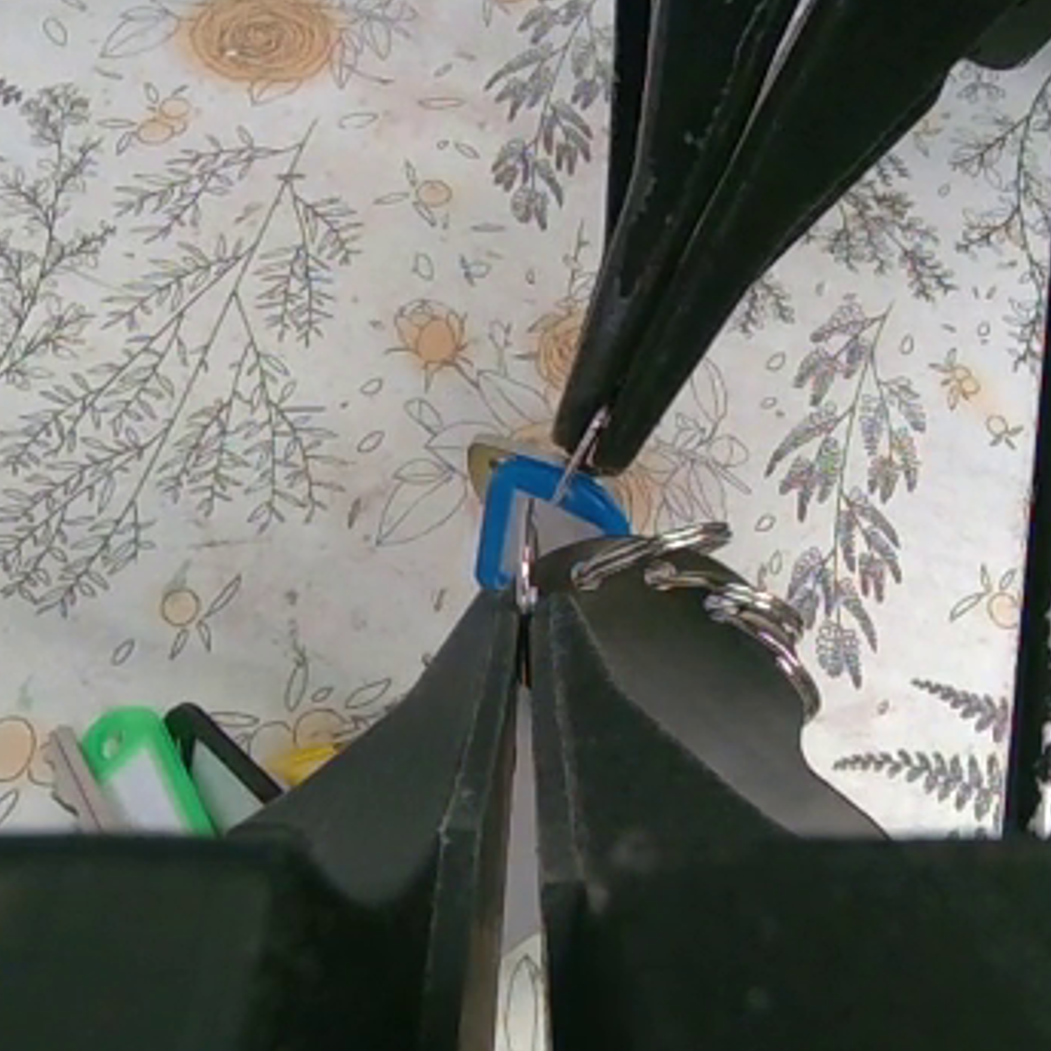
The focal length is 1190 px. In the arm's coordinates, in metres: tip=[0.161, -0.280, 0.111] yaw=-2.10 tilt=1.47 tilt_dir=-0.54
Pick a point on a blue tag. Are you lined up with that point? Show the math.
Blue tag: at (591, 511)
Spot straight below the gripper: (467, 840)
Gap right in the picture: about 0.012 m
Gap up in the picture: about 0.020 m
Picture right, in the arm's axes = (cos(yaw), sin(yaw)) = (cos(-2.10), sin(-2.10)) = (-0.505, -0.863)
Picture up, in the arm's axes = (-sin(yaw), cos(yaw)) = (0.863, -0.505)
Move = gap right * picture right + gap up * picture up = 0.012 * (-0.505, -0.863) + 0.020 * (0.863, -0.505) = (0.011, -0.020) m
Target = tip + move = (0.161, -0.280) + (0.011, -0.020) = (0.172, -0.300) m
Length of the move = sqrt(0.011^2 + (-0.020)^2) = 0.023 m
Lined up (within 0.02 m)? 0.023 >= 0.02, so no
